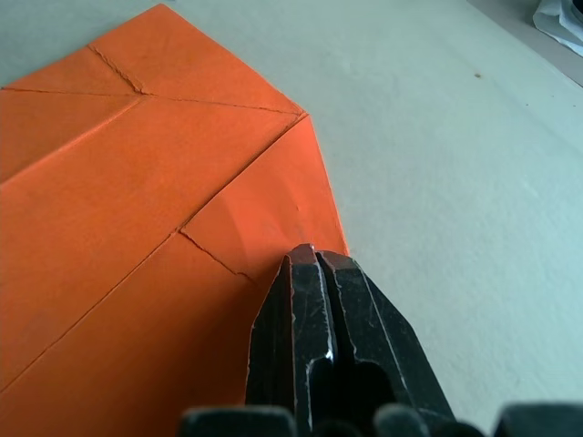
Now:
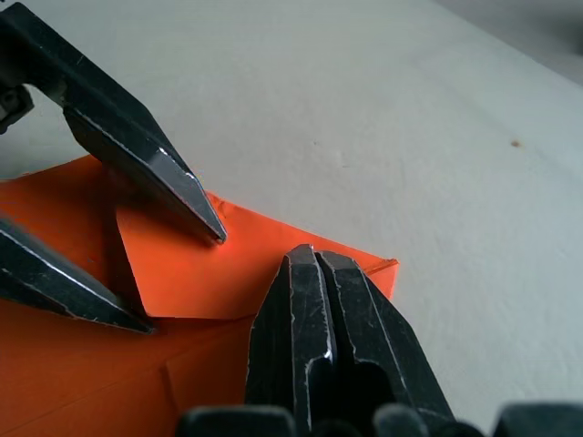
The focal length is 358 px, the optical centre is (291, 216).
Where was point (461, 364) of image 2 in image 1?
[441, 202]
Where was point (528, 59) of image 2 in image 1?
[490, 13]
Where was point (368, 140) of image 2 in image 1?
[369, 53]
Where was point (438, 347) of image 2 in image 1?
[426, 191]
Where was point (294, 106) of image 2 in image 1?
[308, 20]
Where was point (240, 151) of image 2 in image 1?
[267, 47]
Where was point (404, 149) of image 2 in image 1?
[396, 64]
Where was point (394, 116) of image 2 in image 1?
[388, 39]
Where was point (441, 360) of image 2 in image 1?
[428, 198]
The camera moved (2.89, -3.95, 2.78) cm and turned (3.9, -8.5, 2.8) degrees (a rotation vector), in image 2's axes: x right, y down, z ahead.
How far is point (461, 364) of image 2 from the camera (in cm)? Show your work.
Match in image 1: (441, 202)
Lens distortion: small
Corrected for the turn = (441, 202) rotated by (-3.9, 8.5, -2.8) degrees = (508, 217)
Disparity in y = 217 − 364 = -147 px
Pixels from centre = 217 − 216 = 1 px
Depth = (focal length × move down − pixels from centre × move ahead) ÷ disparity = (358 × (-3.95) − 1 × 2.78) ÷ (-147) = (-1414.1 − 2.78) ÷ (-147) = -1416.88 ÷ (-147) = 9.6 cm
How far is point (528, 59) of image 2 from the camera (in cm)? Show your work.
Match in image 1: (490, 13)
Lens distortion: small
Corrected for the turn = (490, 13) rotated by (-3.9, 8.5, -2.8) degrees = (546, 15)
Disparity in y = 15 − 59 = -44 px
Pixels from centre = 15 − 216 = -201 px
Depth = (focal length × move down − pixels from centre × move ahead) ÷ disparity = (358 × (-3.95) − (-201) × 2.78) ÷ (-44) = (-1414.1 − (-558.78)) ÷ (-44) = -855.32 ÷ (-44) = 19.4 cm
